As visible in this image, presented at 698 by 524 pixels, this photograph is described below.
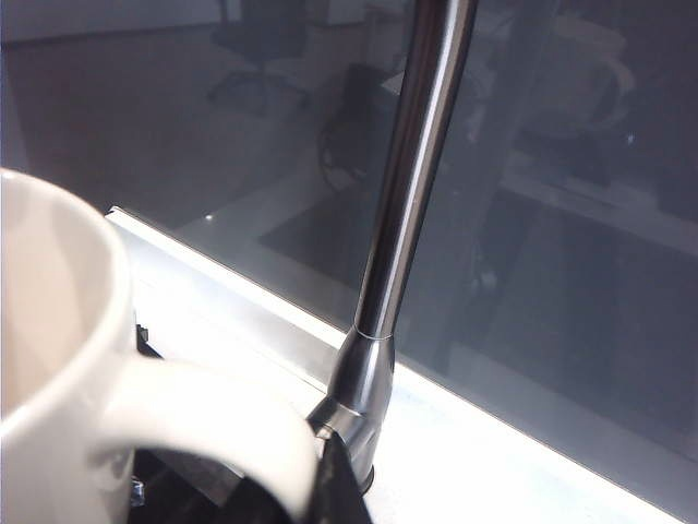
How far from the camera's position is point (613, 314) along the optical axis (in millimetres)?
280

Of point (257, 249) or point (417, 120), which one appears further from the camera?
point (257, 249)

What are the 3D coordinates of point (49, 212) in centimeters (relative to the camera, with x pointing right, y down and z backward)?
(-6.0, -0.9, -9.8)

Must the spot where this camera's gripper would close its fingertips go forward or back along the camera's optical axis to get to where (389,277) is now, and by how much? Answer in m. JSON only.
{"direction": "forward", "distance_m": 0.136}

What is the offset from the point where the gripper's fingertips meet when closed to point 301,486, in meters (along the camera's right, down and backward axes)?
(0.000, -0.001, 0.017)

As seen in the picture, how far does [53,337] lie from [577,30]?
23.3cm

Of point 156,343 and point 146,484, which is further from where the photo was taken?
point 156,343

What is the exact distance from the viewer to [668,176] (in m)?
0.231

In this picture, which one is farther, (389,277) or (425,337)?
(425,337)

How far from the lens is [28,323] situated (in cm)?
11.4

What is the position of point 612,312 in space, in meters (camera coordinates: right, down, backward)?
(0.144, 0.029, -0.280)

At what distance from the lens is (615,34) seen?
215mm

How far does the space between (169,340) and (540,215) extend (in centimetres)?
33.5

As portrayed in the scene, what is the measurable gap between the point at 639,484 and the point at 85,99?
518 mm

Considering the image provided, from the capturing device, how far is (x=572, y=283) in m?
0.283

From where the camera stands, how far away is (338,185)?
1.102 ft

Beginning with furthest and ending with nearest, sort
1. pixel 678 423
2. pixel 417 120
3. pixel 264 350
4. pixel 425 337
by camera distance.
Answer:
pixel 264 350
pixel 425 337
pixel 678 423
pixel 417 120

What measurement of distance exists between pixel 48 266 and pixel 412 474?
1.076 feet

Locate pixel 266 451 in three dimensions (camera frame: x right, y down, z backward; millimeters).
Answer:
(-14, 30, -78)

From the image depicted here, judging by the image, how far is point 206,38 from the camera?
337mm

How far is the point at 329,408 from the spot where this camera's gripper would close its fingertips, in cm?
17.8

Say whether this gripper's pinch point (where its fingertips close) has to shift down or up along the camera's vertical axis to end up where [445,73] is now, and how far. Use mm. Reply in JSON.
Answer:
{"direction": "up", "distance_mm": 105}

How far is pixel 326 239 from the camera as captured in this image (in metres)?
0.362

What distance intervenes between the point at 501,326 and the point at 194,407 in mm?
272

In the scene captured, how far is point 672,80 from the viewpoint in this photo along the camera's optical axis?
8.38 inches

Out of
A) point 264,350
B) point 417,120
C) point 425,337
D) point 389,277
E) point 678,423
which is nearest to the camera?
point 417,120

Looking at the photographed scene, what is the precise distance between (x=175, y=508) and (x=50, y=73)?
15.06 inches
